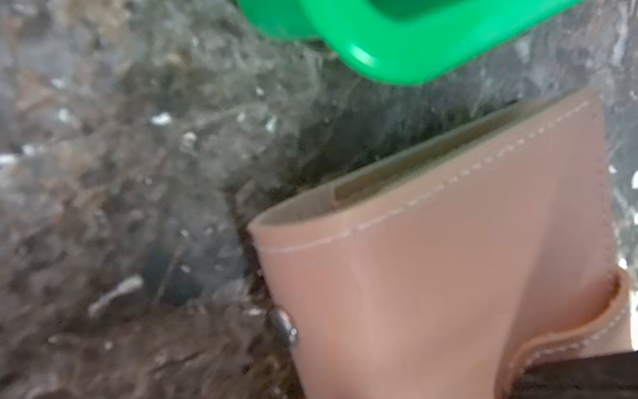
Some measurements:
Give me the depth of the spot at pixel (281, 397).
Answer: The spot at pixel (281, 397) sits about 8.9 cm away.
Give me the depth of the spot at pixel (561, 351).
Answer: The spot at pixel (561, 351) sits about 9.4 cm away.
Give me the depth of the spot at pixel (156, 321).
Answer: The spot at pixel (156, 321) sits about 7.9 cm away.
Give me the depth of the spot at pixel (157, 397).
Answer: The spot at pixel (157, 397) sits about 8.0 cm away.
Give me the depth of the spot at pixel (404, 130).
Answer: The spot at pixel (404, 130) sits about 9.6 cm away.
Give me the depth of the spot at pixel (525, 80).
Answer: The spot at pixel (525, 80) sits about 10.9 cm away.
